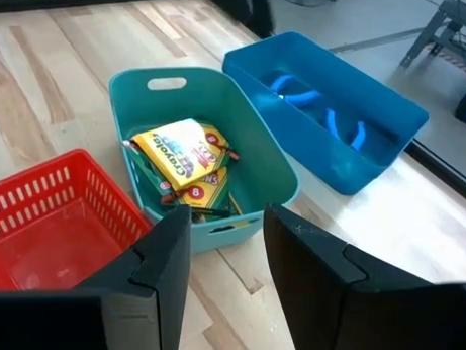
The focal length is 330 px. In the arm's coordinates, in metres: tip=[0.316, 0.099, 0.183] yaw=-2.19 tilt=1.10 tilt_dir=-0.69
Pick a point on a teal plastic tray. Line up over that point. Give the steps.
Teal plastic tray: pixel (263, 148)
Where the gripper would land: below the image
Error right in the image ~ 0.076 m
Error up in the image ~ 0.193 m
Image right, in the arm's axes = (cos(yaw), sin(yaw)) = (cos(-2.19), sin(-2.19)) = (-0.580, -0.814)
Image up, in the arm's axes = (-sin(yaw), cos(yaw)) = (0.814, -0.580)
Move = error right * image right + error up * image up = 0.076 * (-0.580, -0.814) + 0.193 * (0.814, -0.580) = (0.113, -0.174) m
Target = tip + move = (0.316, 0.099) + (0.113, -0.174) = (0.429, -0.075) m
Distance to move = sqrt(0.113**2 + (-0.174)**2) = 0.207 m
Already lined up (within 0.02 m)? 0.207 >= 0.02, so no
